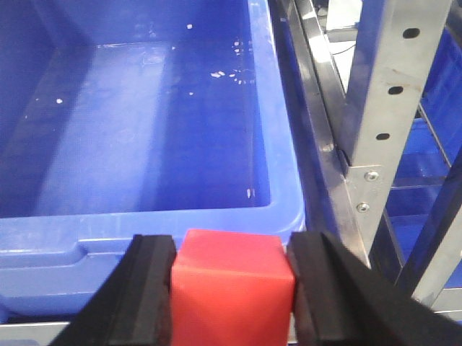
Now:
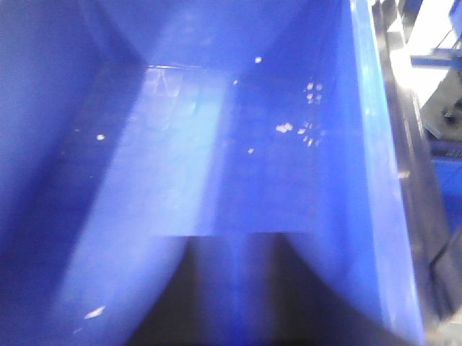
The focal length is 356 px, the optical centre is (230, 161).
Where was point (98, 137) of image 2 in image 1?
[57, 101]
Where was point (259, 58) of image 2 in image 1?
[190, 25]
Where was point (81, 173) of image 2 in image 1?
[44, 128]
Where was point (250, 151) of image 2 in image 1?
[190, 93]
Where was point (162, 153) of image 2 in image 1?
[114, 105]
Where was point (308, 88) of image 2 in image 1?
[235, 44]
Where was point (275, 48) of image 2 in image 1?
[201, 13]
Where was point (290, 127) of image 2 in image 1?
[223, 73]
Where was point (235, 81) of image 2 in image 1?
[173, 47]
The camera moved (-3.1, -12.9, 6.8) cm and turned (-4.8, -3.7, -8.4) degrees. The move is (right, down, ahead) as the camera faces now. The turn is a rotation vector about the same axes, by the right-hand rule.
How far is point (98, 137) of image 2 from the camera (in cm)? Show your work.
Match in image 1: (57, 101)
Lens distortion: small
Corrected for the turn = (57, 101) rotated by (4.8, 3.7, 8.4) degrees = (94, 49)
Shift in y = 49 − 137 = -88 px
Pixels from centre = 49 − 161 = -112 px
Depth = (focal length × move down − pixels from centre × move ahead) ÷ shift = (356 × (-12.9) − (-112) × 6.8) ÷ (-88) = (-4592.4 − (-761.6)) ÷ (-88) = -3830.8 ÷ (-88) = 43.5 cm
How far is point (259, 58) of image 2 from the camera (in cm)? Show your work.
Match in image 1: (190, 25)
Lens distortion: small
Corrected for the turn = (190, 25) rotated by (4.8, 3.7, 8.4) degrees = (235, -13)
Shift in y = -13 − 58 = -71 px
Pixels from centre = -13 − 161 = -174 px
Depth = (focal length × move down − pixels from centre × move ahead) ÷ shift = (356 × (-12.9) − (-174) × 6.8) ÷ (-71) = (-4592.4 − (-1183.2)) ÷ (-71) = -3409.2 ÷ (-71) = 48.0 cm
